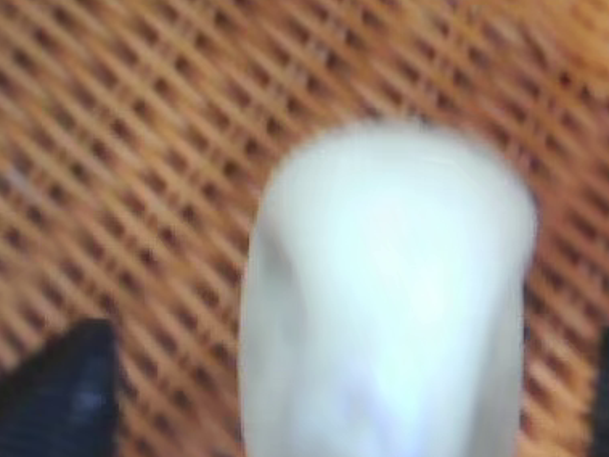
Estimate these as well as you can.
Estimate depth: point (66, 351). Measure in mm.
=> 108 mm from the camera.
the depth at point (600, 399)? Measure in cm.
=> It's 11.8 cm away.
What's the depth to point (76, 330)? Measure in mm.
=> Roughly 115 mm.
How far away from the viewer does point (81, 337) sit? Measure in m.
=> 0.113 m, roughly.
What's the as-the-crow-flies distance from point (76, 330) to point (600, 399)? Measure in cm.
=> I'd say 7.4 cm.
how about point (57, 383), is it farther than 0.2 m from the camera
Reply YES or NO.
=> NO
